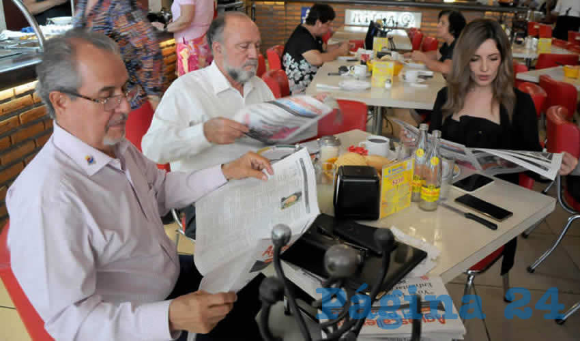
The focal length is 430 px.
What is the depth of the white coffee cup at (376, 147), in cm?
185.4
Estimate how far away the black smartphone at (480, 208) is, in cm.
151.8
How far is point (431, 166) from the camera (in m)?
1.50
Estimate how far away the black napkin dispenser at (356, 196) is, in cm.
136.1
